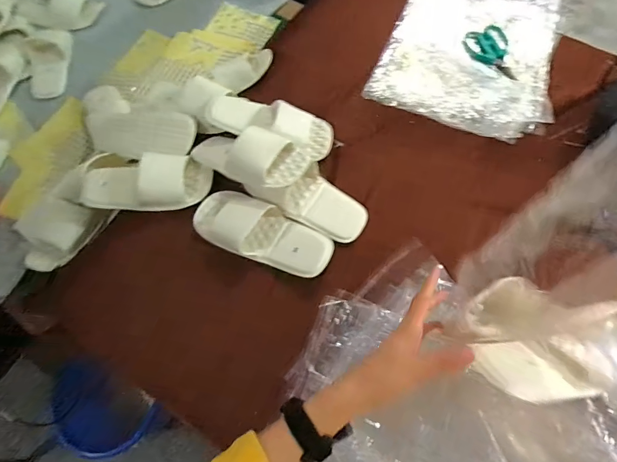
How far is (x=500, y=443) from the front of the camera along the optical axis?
53.3 cm

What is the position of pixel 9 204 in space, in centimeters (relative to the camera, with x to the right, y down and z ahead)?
(-59.1, -5.2, 78.5)

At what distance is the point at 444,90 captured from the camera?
73.4 cm

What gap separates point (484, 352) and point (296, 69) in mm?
641

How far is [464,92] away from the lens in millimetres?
726

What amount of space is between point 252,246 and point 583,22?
1.783 metres

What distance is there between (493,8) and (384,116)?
0.334 metres

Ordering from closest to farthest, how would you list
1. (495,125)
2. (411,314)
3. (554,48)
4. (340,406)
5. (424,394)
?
(340,406) < (411,314) < (424,394) < (495,125) < (554,48)

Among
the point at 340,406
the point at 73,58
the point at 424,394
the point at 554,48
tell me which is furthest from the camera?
the point at 73,58

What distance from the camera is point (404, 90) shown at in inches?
29.48

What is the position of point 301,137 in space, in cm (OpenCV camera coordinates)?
(-1.3, -16.7, 70.6)

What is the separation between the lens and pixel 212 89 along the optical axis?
29.78 inches

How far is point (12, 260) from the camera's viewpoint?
75.8 cm

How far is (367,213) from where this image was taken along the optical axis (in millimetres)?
680

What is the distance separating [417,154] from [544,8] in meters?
0.423

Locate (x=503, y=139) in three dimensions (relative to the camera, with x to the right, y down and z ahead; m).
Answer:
(0.344, -0.161, 0.698)

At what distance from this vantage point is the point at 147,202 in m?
0.672

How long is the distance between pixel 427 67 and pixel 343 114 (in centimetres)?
18.5

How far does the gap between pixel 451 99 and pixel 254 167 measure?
38.7 cm

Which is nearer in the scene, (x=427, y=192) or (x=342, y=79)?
(x=427, y=192)

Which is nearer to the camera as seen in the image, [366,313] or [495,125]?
[366,313]

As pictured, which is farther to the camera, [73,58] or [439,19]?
[73,58]

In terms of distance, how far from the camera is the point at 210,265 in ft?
2.281
